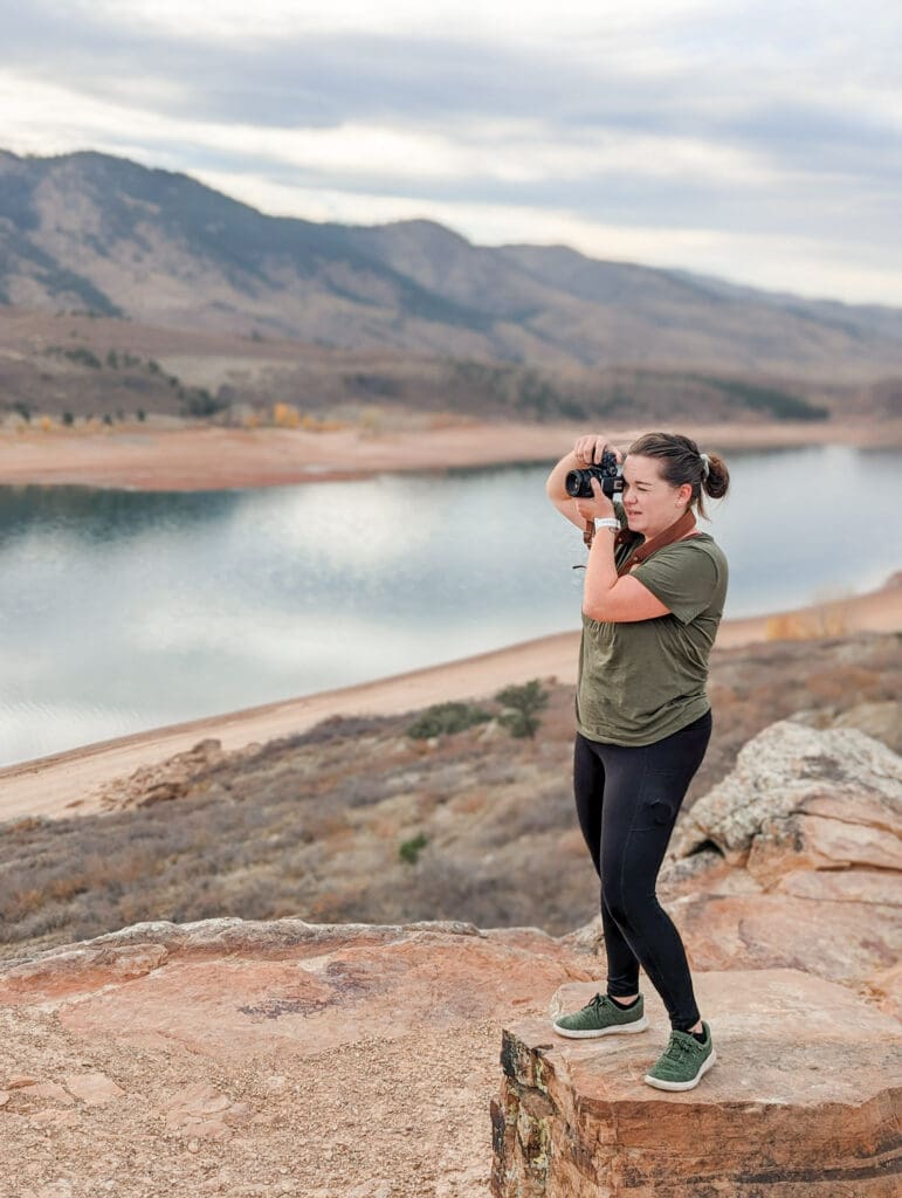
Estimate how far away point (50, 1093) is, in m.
3.846
